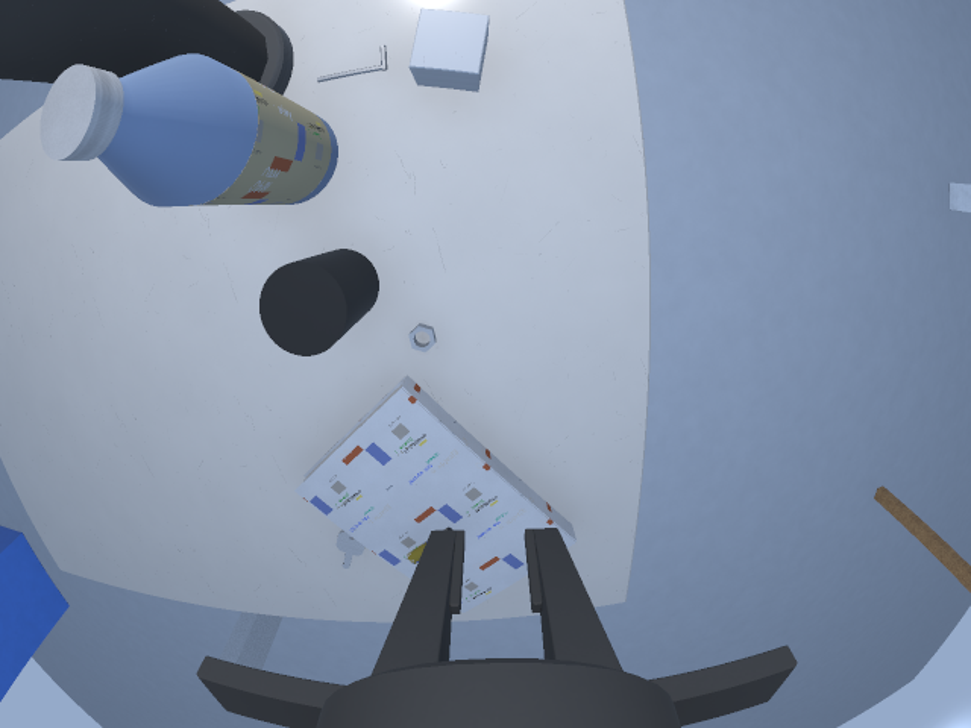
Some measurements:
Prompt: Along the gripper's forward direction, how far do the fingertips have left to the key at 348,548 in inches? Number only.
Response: 7.2

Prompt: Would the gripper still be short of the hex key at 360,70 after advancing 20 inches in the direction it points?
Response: nope

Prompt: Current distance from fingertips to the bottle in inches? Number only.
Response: 6.5

